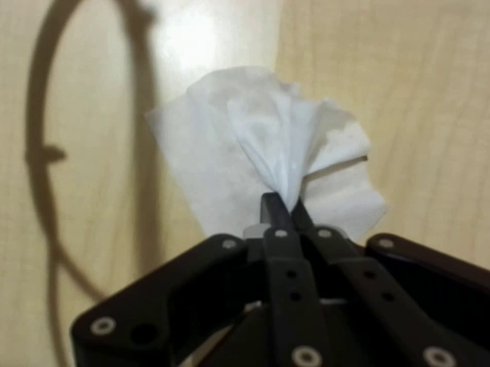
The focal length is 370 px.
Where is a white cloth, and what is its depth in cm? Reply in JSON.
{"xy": [214, 158], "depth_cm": 17.2}
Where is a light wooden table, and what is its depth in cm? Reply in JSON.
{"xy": [459, 127], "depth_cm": 16.5}
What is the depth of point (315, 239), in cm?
12.6
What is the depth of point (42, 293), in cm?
18.9
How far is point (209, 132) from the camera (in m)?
0.171
